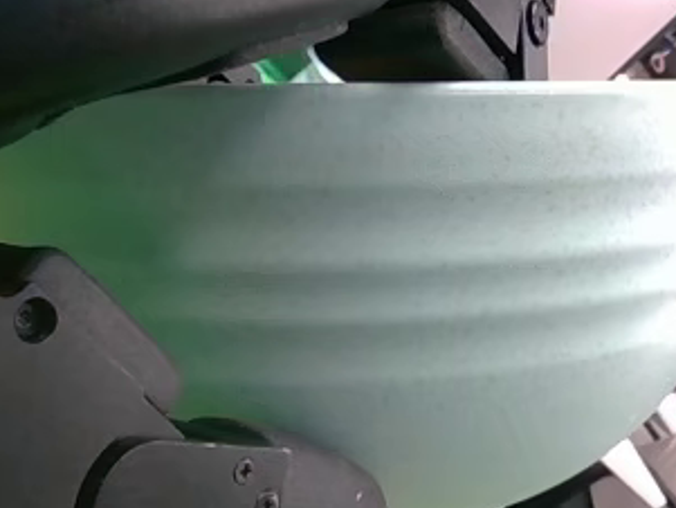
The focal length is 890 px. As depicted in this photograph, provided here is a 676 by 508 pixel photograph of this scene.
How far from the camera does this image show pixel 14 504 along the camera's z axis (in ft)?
0.31

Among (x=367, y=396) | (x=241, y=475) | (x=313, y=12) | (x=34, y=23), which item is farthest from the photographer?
(x=367, y=396)

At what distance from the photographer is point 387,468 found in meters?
0.15

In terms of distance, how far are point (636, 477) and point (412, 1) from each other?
1.30 metres

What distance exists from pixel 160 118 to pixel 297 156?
0.02 meters

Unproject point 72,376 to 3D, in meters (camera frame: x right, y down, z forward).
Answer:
(-0.029, 0.013, 0.100)

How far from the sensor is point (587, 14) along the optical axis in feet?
4.20

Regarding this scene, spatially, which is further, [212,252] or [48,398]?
[212,252]

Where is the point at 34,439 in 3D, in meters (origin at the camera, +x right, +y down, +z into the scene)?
(-0.032, 0.019, 0.096)

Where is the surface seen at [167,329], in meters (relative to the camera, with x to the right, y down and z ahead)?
(-0.025, 0.011, 0.132)

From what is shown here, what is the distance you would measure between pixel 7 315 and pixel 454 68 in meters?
0.08

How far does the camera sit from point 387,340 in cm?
13.2

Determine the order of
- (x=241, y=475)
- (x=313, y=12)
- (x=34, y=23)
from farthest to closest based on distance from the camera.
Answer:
(x=241, y=475)
(x=313, y=12)
(x=34, y=23)

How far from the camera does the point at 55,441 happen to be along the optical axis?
9.8 cm

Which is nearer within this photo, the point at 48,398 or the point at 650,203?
the point at 48,398

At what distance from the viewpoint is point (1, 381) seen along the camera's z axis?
0.09 m

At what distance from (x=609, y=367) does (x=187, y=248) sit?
0.07 metres

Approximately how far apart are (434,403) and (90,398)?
58 mm

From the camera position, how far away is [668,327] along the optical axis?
0.500 feet

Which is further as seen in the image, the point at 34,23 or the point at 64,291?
the point at 64,291

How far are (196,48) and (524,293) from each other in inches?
2.73

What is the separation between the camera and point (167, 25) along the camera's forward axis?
0.259ft

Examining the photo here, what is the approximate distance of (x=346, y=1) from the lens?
9.6 cm
